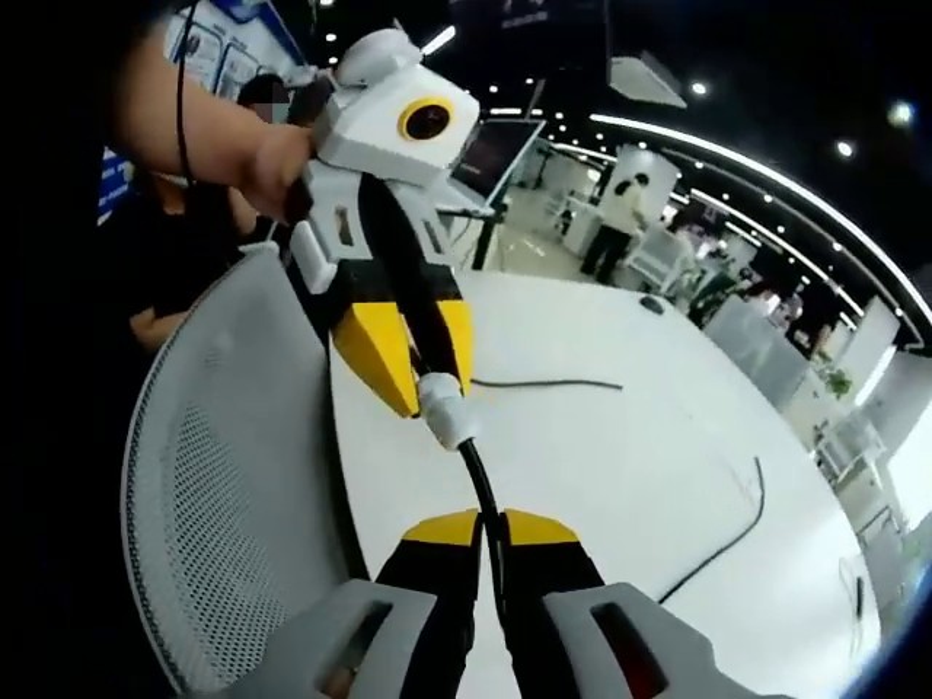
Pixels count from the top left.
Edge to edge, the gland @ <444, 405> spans two centimetres.
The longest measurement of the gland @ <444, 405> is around three centimetres.
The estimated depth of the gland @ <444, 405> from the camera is twelve centimetres.
